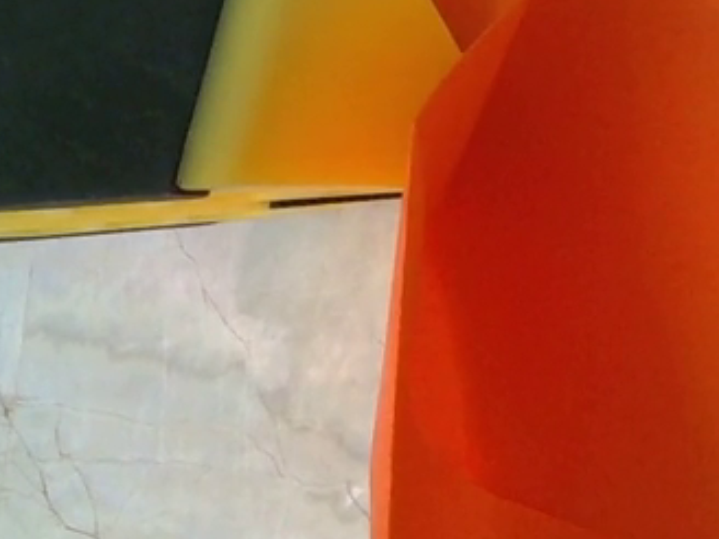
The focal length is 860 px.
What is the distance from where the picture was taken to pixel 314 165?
8.6cm

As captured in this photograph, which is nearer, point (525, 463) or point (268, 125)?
point (268, 125)

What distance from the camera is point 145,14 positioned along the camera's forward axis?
77mm

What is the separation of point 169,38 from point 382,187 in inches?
1.10

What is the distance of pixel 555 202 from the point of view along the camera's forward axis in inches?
4.21

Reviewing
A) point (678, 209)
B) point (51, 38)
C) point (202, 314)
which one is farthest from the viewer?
point (202, 314)

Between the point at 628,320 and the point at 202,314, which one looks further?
the point at 202,314

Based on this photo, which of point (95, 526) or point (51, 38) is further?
point (95, 526)

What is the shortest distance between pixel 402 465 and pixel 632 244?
0.126 feet

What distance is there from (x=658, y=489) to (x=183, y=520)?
0.083 meters

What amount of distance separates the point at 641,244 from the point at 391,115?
1.30 inches

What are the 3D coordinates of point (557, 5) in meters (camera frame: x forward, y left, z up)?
(0.111, -0.025, 0.033)

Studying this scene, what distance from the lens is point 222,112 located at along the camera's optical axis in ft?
0.258

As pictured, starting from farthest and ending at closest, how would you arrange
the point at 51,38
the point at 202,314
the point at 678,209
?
1. the point at 202,314
2. the point at 678,209
3. the point at 51,38

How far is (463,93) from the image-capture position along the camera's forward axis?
0.106 m

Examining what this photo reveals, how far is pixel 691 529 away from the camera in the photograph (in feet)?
0.300

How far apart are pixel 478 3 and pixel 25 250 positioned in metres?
0.117

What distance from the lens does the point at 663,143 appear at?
101 millimetres

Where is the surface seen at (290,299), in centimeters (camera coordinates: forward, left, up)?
(13.7, 1.1, -0.5)

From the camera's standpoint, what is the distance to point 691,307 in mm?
96

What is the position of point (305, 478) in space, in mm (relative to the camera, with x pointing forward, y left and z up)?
(129, 8, -32)

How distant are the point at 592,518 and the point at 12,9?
0.079 meters

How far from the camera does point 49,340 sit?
0.177 m
